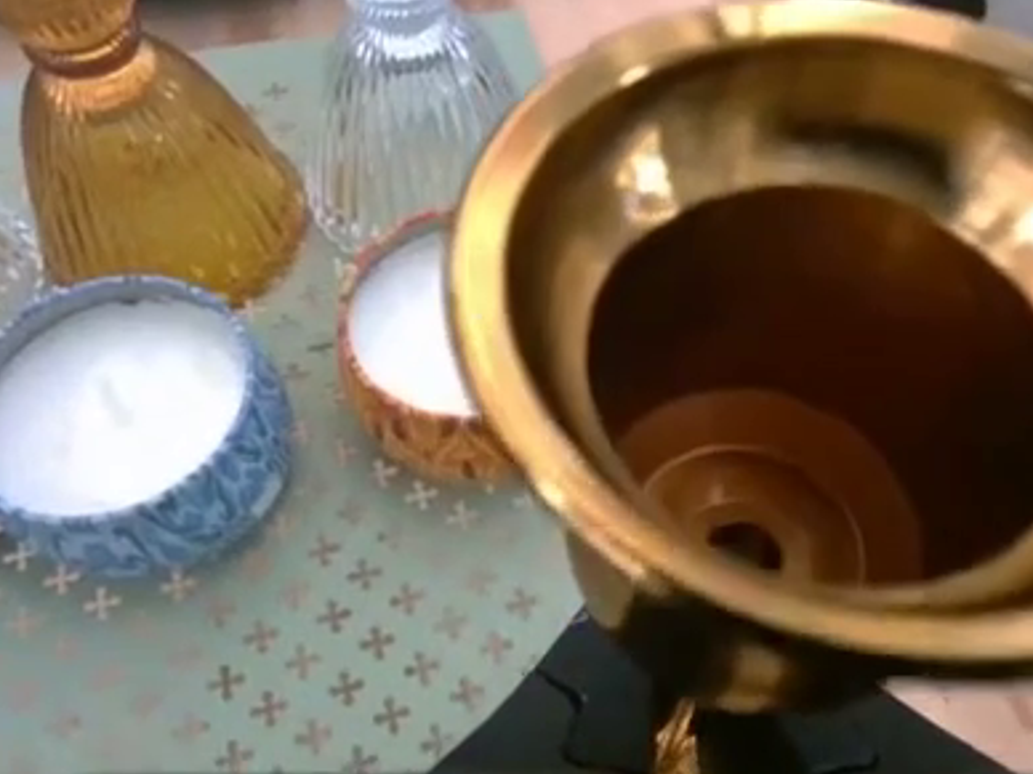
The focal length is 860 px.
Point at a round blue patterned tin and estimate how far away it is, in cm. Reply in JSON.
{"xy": [153, 535], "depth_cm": 16.4}
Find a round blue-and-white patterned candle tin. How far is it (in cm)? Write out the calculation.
Pixel: (118, 413)
Endpoints: (2, 522), (251, 336)
Size in pixels = √((251 - 2)² + (522 - 336)²) = 311 px
Physical size ≈ 5.7 cm
Distance from the camera = focal length · physical size / size in pixels = 860 · 5.7 / 311 = 15.8 cm
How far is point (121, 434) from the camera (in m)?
0.17
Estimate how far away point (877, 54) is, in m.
0.07
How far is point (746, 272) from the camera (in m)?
0.09
